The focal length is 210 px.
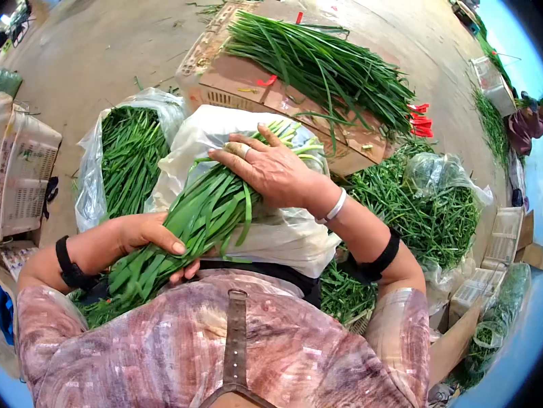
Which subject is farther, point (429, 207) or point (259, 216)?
point (429, 207)

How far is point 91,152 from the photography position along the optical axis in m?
0.49

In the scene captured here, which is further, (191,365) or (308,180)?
(308,180)

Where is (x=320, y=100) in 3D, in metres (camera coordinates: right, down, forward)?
(0.110, -0.227, 0.409)

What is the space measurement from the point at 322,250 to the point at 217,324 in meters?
0.28

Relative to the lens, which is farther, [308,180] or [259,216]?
[259,216]

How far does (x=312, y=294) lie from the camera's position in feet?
1.27

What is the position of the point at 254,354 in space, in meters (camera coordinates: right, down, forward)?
(-0.014, 0.140, 0.157)

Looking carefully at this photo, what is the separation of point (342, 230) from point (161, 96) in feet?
2.33

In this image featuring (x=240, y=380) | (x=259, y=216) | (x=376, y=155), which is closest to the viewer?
(x=240, y=380)

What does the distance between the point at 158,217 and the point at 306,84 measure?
0.39 meters

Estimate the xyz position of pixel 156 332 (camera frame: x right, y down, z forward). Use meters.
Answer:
(-0.104, 0.120, 0.144)

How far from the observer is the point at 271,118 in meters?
0.37

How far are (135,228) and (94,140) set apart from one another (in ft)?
1.93

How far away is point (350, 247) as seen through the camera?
0.28 metres

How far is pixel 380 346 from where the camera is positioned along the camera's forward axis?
0.555 feet

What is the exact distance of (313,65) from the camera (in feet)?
1.20

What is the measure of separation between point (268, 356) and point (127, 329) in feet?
0.47

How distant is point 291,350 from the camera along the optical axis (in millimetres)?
174

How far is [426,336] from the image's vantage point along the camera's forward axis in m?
0.15

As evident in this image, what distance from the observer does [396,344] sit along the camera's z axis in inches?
6.20

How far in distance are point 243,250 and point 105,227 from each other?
215 mm

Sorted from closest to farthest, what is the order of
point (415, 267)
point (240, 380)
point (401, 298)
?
point (240, 380), point (401, 298), point (415, 267)
